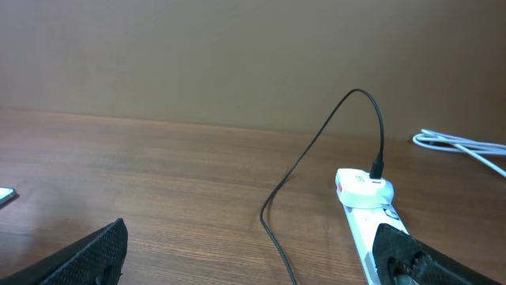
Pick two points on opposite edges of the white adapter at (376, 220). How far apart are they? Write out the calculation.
True size ≈ 6.6 cm
Endpoints: (351, 229), (396, 214)
Size in the image = √((396 − 351)² + (229 − 214)²) = 47 px
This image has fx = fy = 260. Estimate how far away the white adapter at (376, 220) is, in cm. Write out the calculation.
Depth = focal length × true size / size in the image = 260 × 6.6 / 47 = 36.5 cm
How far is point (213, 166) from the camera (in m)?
0.474
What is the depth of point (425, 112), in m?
0.572
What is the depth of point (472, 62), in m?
0.515
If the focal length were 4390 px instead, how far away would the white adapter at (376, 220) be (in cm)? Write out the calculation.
Depth = focal length × true size / size in the image = 4390 × 6.6 / 47 = 616.5 cm
